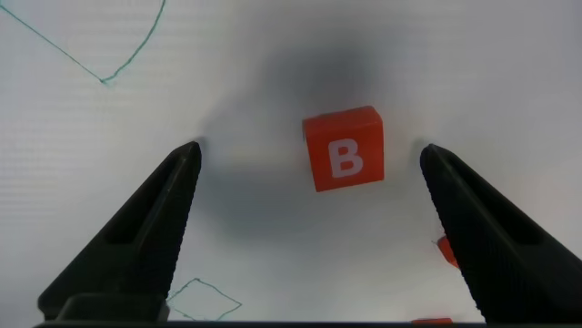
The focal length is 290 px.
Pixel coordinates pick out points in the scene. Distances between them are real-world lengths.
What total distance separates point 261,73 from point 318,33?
2.6cm

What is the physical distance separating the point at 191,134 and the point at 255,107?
31 millimetres

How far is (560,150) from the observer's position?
14.2 centimetres

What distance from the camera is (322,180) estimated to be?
0.406ft

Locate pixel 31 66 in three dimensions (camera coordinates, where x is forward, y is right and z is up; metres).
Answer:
(0.108, -0.095, 0.036)

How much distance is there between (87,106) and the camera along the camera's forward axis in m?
0.117

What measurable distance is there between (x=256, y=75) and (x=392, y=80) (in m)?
0.055

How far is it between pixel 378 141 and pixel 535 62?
7.2cm

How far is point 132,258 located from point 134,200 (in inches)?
0.87

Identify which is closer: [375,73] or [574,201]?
[375,73]

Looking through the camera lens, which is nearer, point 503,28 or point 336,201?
point 503,28

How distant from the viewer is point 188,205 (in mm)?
111

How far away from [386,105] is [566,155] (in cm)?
10.0

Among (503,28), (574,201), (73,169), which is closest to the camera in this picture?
(503,28)

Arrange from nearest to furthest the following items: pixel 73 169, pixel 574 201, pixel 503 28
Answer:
1. pixel 503 28
2. pixel 73 169
3. pixel 574 201

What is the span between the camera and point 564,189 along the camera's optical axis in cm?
15.6

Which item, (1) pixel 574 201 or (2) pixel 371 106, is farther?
(1) pixel 574 201

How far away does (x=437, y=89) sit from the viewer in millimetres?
122

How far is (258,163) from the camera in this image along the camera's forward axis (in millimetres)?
136

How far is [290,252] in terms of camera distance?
0.170m

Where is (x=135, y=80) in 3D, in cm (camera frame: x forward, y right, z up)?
(11.3, -5.8, 3.2)

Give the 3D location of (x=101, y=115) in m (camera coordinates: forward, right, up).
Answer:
(0.120, -0.076, 0.020)

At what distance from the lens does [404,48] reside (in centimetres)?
11.2
